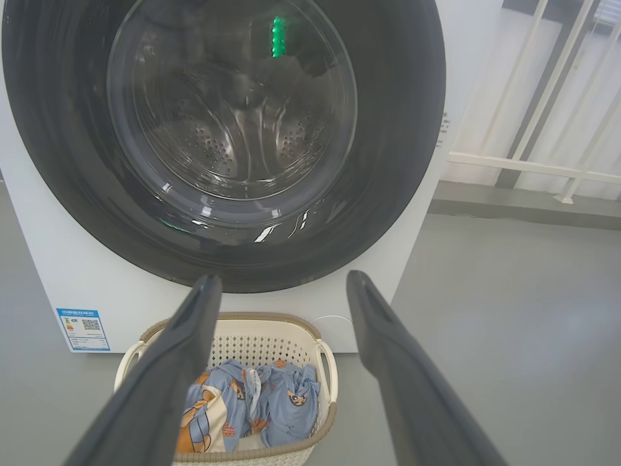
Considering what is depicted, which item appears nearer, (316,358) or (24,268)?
(316,358)

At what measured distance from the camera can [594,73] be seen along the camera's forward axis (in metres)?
1.174

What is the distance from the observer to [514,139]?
1.423m

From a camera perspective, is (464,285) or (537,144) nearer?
(464,285)

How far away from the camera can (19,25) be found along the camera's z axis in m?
0.271

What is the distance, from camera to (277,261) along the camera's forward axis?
0.452 metres

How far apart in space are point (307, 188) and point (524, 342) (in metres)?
0.690

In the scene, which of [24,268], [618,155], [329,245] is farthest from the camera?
[618,155]

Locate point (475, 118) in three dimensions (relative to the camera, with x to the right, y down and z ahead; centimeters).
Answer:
(68.8, -47.7, 135.8)

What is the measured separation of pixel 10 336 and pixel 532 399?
101.4cm

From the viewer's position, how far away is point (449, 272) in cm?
99.4

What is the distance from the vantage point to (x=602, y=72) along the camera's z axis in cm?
118.2

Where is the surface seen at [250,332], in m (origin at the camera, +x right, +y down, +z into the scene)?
(-0.104, 0.174, 0.553)

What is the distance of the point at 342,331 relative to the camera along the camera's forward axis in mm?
612

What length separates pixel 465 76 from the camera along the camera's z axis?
15.56 inches

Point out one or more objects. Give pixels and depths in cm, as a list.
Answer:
- steel drum (240, 142): 43.9 cm

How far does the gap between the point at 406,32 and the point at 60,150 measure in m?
0.395

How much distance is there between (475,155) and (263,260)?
1.331m
